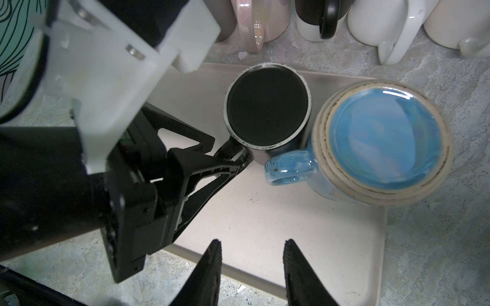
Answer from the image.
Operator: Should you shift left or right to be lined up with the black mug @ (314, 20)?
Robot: right
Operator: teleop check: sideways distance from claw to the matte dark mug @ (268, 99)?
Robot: right: 1.6 cm
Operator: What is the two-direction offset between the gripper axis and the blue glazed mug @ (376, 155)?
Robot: right: 8.2 cm, up: 3.5 cm
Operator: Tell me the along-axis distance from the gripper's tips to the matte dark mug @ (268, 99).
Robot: approximately 10.1 cm
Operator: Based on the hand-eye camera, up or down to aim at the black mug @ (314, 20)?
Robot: up
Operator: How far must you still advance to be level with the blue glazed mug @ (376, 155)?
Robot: approximately 3.8 cm
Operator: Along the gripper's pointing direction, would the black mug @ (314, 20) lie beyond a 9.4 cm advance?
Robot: yes
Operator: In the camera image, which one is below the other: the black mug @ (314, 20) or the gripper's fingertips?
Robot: the gripper's fingertips
